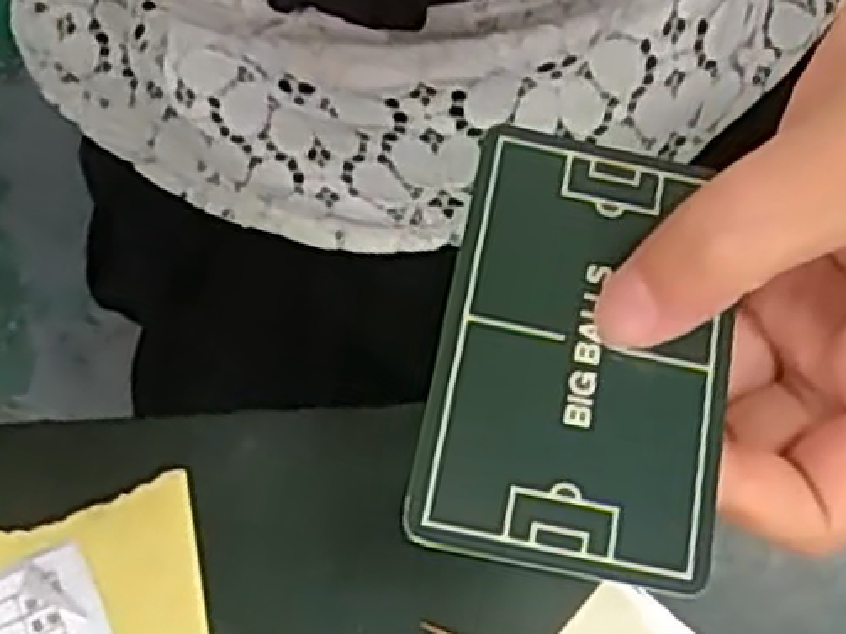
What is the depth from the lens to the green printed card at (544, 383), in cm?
22.3
